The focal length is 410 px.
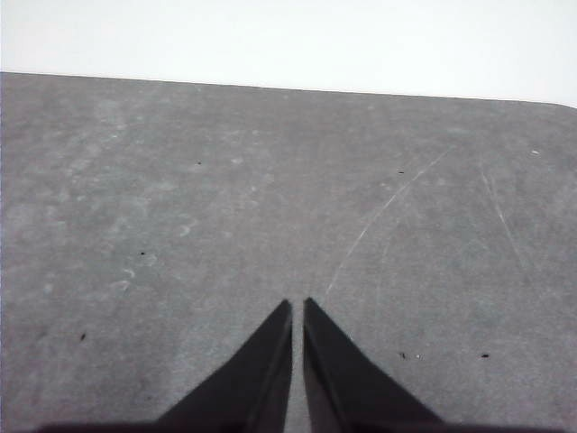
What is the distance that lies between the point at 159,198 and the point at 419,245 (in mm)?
240

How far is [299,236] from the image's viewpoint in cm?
34.7

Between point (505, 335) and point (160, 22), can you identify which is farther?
point (160, 22)

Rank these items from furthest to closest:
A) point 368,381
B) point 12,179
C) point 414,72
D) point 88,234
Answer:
point 414,72 > point 12,179 > point 88,234 > point 368,381

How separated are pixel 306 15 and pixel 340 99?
0.134m

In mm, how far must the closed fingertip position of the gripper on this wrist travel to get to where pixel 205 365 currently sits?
140

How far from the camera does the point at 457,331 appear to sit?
0.896 feet

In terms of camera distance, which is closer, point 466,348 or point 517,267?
point 466,348

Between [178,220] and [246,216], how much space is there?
59 millimetres

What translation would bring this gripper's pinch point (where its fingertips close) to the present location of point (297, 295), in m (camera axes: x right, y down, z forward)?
(0.000, 0.028, 0.166)

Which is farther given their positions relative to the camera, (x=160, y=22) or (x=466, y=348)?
(x=160, y=22)

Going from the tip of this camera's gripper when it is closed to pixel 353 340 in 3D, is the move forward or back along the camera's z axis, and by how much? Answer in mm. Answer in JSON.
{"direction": "forward", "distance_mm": 138}

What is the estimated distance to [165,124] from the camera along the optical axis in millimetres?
524

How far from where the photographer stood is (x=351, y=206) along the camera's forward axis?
39.3cm

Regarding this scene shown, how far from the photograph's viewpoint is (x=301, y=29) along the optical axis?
24.53 inches

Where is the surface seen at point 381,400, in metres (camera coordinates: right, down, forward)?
(0.015, 0.032, 0.072)

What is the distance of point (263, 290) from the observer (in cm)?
29.2

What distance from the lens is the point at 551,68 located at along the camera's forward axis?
2.147ft

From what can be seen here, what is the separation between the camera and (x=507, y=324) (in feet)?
0.922

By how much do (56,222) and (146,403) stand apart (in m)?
0.197

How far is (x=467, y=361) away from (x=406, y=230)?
13.6 cm

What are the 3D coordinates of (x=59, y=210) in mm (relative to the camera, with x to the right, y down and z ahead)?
(-205, -4, 355)

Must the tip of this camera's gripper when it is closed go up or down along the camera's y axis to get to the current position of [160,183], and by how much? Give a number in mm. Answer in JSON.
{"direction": "up", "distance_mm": 61}

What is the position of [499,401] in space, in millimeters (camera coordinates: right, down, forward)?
(116, 106, 232)

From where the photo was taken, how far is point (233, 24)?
61.9cm

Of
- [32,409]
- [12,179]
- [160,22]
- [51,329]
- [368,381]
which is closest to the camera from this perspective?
[368,381]

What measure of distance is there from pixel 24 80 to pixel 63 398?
58.6cm
